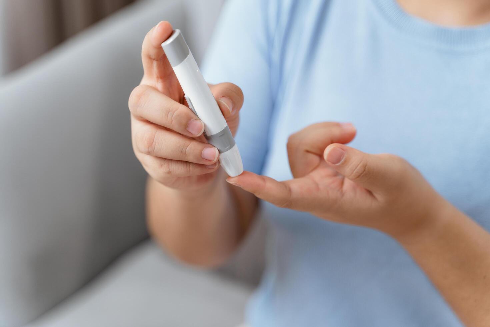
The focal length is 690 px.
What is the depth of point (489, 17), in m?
0.569
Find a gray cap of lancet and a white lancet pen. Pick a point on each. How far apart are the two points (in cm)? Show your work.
Gray cap of lancet: pixel (176, 48), depth ≈ 41.7 cm
White lancet pen: pixel (203, 103), depth ≈ 43.8 cm
Difference in the image plane ≈ 3.5 cm
Depth difference = 43.8 − 41.7 = 2.1 cm
Total distance = √(difference in the image plane² + depth difference²) = √(3.5² + 2.1²) = 4.1 cm
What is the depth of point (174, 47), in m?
0.416
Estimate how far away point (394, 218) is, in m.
0.505
